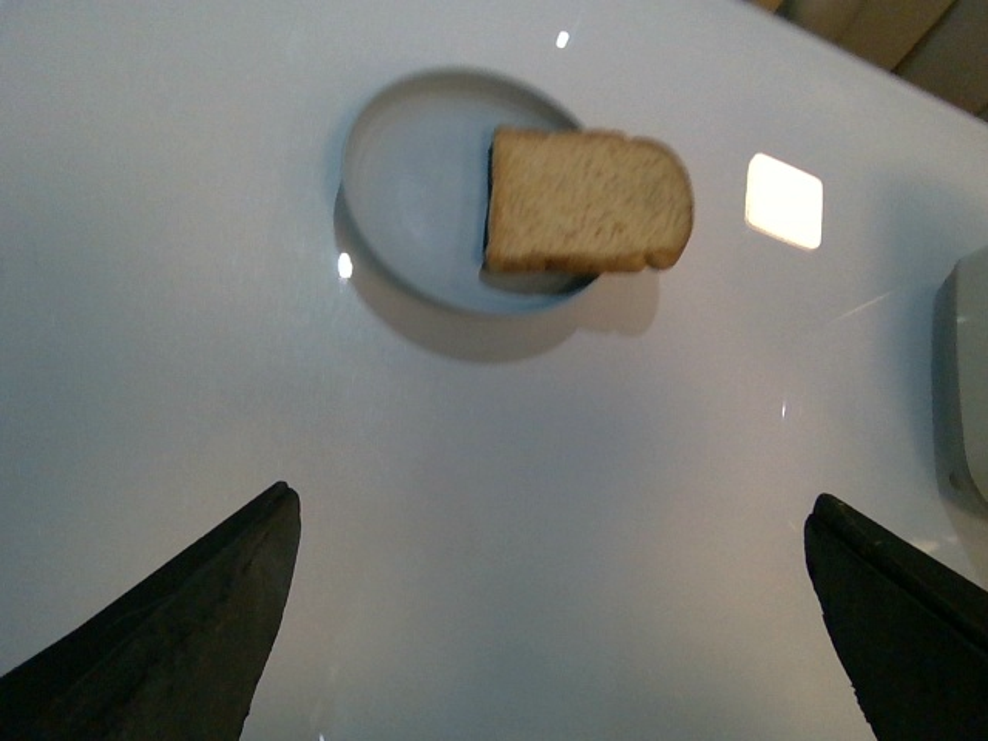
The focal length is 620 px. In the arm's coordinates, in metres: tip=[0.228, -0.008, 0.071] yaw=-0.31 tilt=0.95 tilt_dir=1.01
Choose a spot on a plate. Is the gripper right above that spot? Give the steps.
Plate: at (409, 186)
Spot straight below the gripper: (340, 588)
Error right in the image ≈ 0.018 m
Error up in the image ≈ 0.260 m
Image right, in the arm's axes = (cos(yaw), sin(yaw)) = (cos(-0.31), sin(-0.31)) = (0.952, -0.305)
Image up, in the arm's axes = (-sin(yaw), cos(yaw)) = (0.305, 0.952)
Move = error right · image right + error up · image up = 0.018 · (0.952, -0.305) + 0.260 · (0.305, 0.952) = (0.096, 0.242) m
New position = tip + move = (0.228, -0.008) + (0.096, 0.242) = (0.324, 0.234) m
Length of the move = √(0.096² + 0.242²) = 0.260 m
Lined up (within 0.02 m)? 0.260 ≥ 0.02, so no
